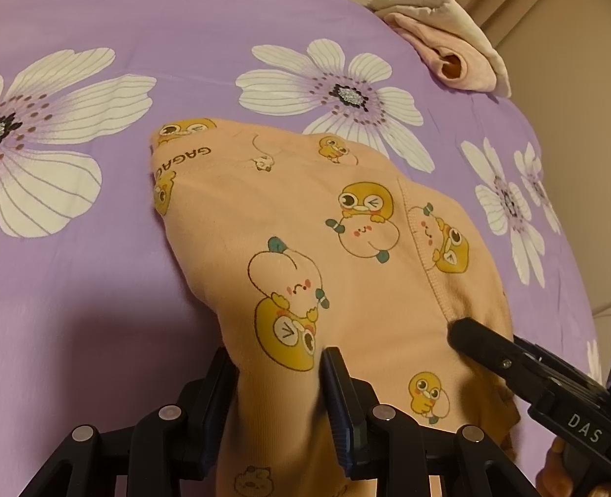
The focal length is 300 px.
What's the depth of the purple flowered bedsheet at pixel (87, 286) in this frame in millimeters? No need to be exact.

107 mm

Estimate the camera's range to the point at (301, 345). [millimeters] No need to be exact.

94 mm

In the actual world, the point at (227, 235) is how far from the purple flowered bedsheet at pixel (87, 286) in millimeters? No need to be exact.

70 mm

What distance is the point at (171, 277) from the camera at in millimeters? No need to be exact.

128 mm

